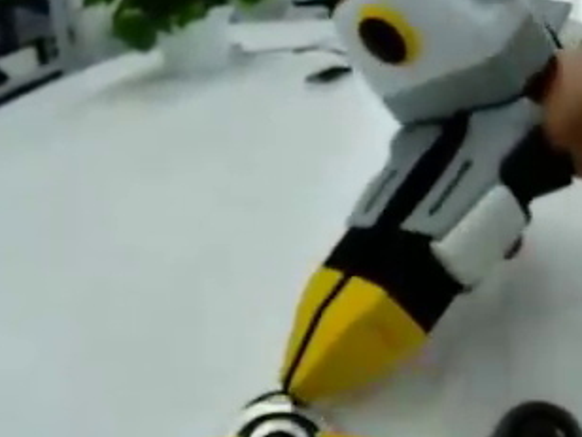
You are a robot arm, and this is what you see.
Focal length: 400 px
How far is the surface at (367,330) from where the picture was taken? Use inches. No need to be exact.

5 inches

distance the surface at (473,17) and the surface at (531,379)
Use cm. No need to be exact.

15 centimeters

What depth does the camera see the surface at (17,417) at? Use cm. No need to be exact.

14 centimeters

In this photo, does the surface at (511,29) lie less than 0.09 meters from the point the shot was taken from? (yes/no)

No

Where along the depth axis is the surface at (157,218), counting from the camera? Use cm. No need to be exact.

27 centimeters

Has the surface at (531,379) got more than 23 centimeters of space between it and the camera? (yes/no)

No

